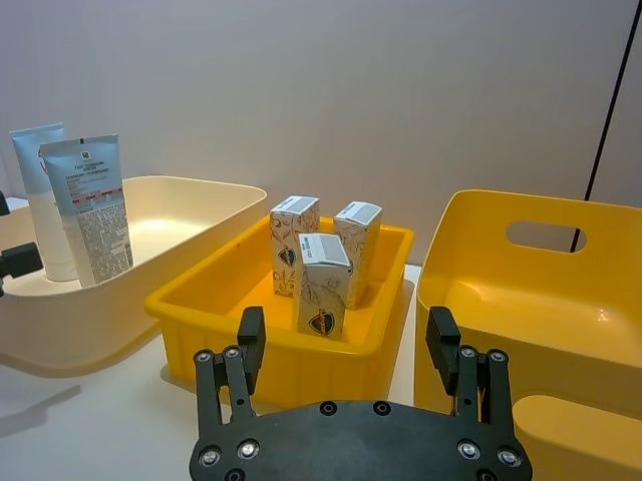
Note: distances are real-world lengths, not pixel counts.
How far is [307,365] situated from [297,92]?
0.37 m

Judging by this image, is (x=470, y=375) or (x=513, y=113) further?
(x=513, y=113)

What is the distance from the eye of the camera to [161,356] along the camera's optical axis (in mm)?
345

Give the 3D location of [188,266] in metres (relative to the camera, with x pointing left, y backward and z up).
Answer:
(0.136, -0.397, -0.026)

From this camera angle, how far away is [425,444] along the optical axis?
0.348ft

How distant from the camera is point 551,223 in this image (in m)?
0.42

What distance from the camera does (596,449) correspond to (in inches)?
10.74

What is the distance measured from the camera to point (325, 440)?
109 millimetres

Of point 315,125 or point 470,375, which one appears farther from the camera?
point 315,125

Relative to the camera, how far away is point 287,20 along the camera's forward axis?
483mm

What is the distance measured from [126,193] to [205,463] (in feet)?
1.93

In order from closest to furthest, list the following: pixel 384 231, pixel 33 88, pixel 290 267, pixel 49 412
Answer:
pixel 49 412 < pixel 290 267 < pixel 384 231 < pixel 33 88

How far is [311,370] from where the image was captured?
0.26 metres

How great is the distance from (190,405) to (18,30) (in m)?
0.70

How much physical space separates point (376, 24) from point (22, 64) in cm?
61.4

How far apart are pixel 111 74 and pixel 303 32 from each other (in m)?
0.33

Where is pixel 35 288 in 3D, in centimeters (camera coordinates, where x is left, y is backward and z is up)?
(33.2, -45.1, -5.5)

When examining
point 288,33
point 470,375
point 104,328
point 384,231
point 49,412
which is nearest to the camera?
point 470,375

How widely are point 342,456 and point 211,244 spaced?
1.149ft

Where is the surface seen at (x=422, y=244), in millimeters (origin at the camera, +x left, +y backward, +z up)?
(-133, -524, -5)

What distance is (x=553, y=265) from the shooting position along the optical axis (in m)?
0.44

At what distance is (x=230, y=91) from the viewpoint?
545mm

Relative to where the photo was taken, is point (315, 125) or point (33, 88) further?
point (33, 88)
